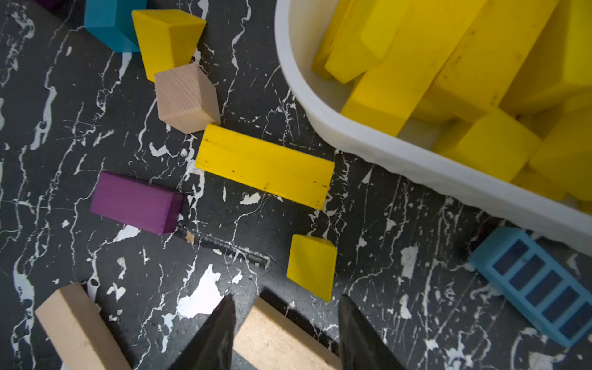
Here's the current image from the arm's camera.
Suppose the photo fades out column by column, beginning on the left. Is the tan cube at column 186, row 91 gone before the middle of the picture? Yes.
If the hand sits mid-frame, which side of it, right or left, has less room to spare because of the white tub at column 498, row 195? Right.
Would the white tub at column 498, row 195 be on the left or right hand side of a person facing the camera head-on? Left.
